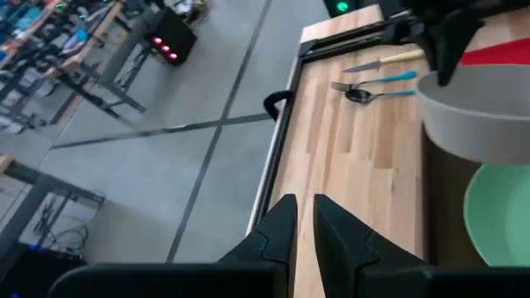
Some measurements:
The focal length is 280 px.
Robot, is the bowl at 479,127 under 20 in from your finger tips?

yes

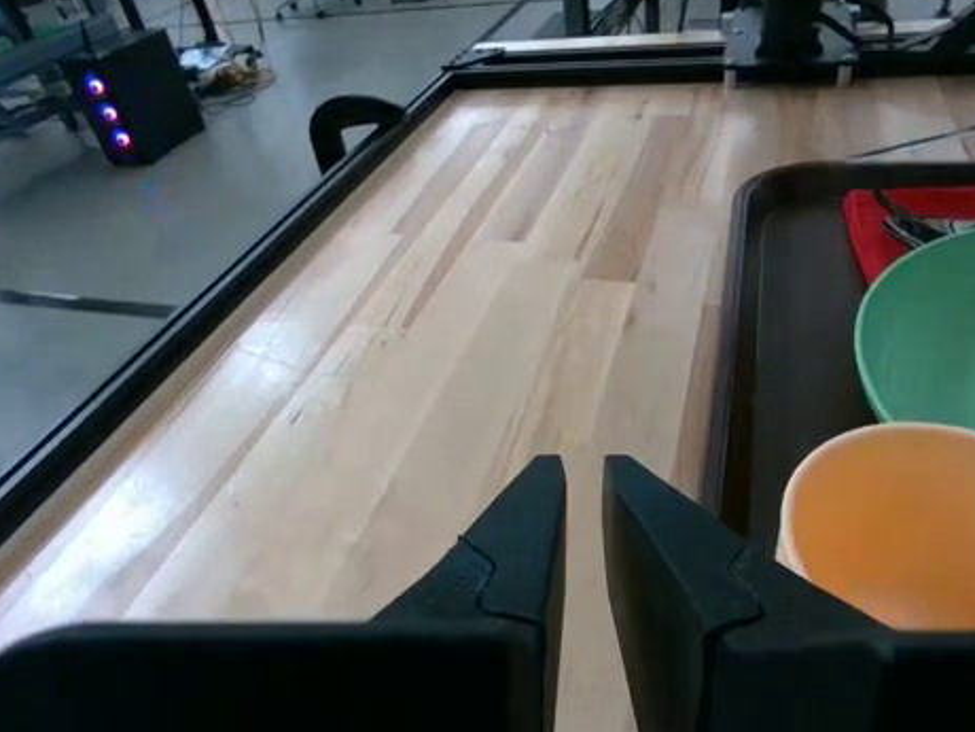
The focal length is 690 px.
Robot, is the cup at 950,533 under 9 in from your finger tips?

yes

